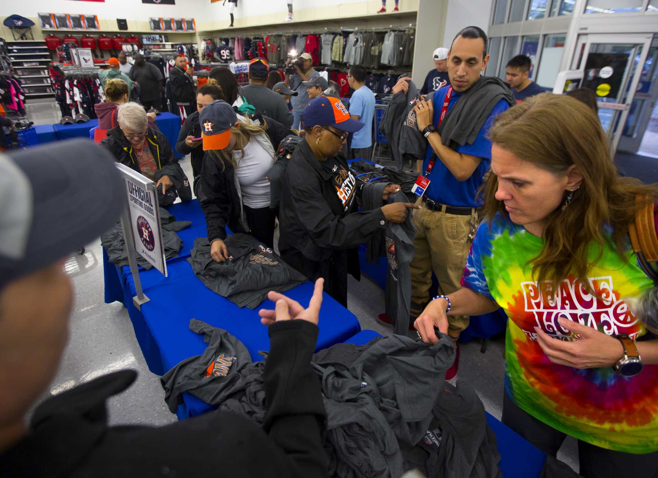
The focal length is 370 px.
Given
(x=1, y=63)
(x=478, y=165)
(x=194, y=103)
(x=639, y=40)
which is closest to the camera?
(x=478, y=165)

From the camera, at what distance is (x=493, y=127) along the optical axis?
1.14 meters

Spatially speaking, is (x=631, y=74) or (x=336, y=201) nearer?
(x=336, y=201)

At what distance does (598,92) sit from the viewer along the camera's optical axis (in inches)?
219

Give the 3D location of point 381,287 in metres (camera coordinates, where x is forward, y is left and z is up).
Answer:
(3.34, -0.47, -0.44)

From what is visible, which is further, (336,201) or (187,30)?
(187,30)

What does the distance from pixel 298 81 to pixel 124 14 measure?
14676 mm

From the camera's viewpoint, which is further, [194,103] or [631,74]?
[194,103]

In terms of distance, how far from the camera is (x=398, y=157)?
12.1 feet

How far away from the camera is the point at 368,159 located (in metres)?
6.47

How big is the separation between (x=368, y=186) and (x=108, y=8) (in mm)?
18807

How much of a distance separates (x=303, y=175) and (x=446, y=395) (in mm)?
1230

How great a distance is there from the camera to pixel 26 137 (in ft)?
17.7

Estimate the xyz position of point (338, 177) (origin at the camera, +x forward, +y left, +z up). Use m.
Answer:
(2.12, -0.05, 0.35)

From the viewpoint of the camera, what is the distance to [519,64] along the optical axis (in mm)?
4473

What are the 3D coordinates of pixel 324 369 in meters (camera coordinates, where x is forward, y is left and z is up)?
(1.30, 0.01, -0.45)

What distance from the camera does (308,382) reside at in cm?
73

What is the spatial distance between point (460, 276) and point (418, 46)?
6.60 m

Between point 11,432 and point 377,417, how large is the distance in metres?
0.90

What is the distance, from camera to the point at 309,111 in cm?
199

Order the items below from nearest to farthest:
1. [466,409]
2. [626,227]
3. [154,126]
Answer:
[626,227]
[466,409]
[154,126]

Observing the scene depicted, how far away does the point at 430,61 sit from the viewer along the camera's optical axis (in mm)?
7754

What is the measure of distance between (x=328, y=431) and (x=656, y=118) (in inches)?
272
